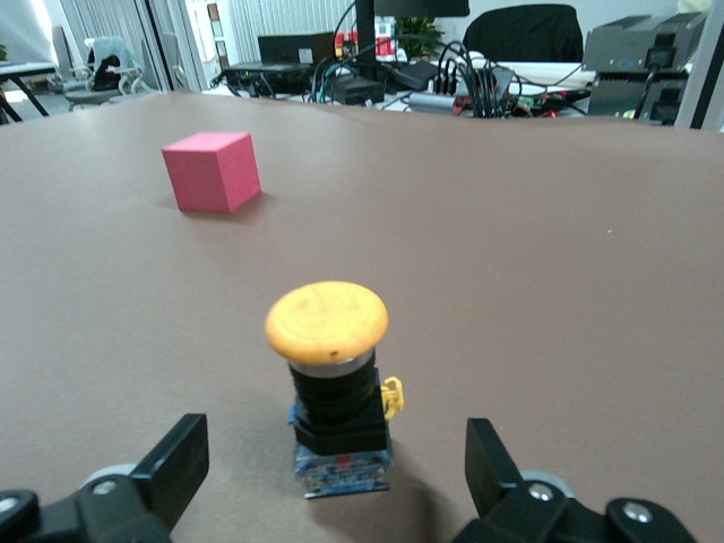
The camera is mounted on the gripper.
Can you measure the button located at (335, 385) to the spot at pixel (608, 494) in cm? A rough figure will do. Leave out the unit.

11

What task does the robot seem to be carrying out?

It seems to be reaching toward the yellow-topped push-button, perhaps to press it or pick it up.

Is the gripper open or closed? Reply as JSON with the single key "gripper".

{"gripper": "open"}

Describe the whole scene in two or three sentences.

A brown tabletop holds a pink cube and a black push-button with a round yellow top, mounted on a small blue circuit-board-like base. Two dark gripper fingers reach in from the bottom of the view. Behind the table is an office area with cables, a monitor stand, dark equipment and chairs.

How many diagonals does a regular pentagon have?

A regular pentagon has five diagonals.

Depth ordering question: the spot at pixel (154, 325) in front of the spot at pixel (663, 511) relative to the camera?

No.

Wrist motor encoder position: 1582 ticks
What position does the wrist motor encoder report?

The wrist motor encoder reports 1582 ticks.

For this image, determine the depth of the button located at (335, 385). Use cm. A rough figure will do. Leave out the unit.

14

